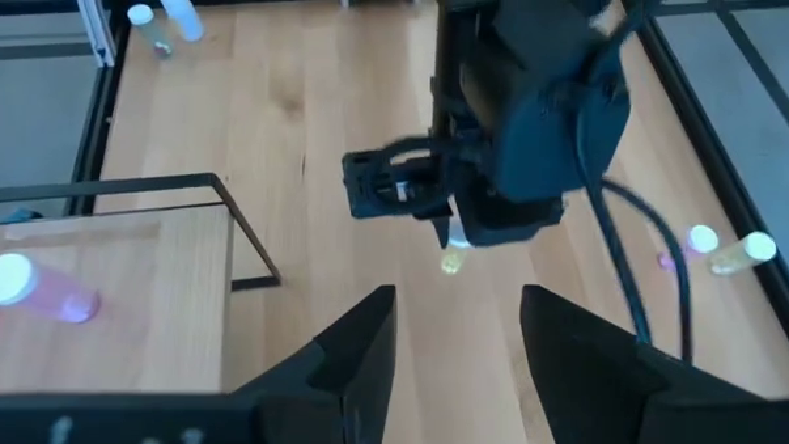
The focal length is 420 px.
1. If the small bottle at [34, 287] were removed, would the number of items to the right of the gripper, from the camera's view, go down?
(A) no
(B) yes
A
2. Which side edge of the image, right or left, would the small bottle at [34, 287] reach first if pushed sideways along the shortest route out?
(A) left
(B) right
A
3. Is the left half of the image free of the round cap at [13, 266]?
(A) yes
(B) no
B
